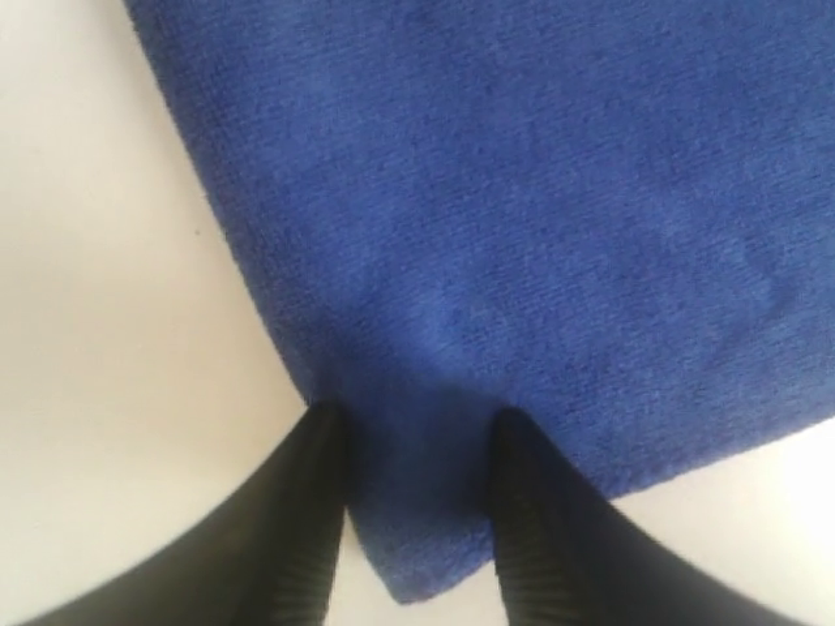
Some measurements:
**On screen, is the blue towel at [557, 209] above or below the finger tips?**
Above

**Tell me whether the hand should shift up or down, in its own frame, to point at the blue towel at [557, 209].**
Up

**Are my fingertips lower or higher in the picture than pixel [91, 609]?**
Higher

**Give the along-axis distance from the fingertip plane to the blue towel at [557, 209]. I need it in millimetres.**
10 mm

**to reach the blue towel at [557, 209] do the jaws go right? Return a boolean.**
True

